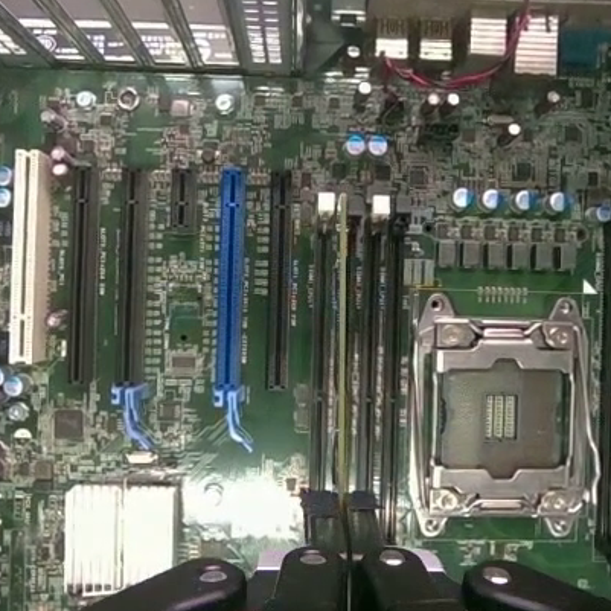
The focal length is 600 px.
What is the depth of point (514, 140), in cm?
26.0
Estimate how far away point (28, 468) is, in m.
0.25
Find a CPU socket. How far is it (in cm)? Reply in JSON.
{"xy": [503, 447], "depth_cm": 25.7}
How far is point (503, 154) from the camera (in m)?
0.26
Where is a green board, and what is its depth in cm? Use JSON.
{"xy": [287, 124], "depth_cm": 25.8}
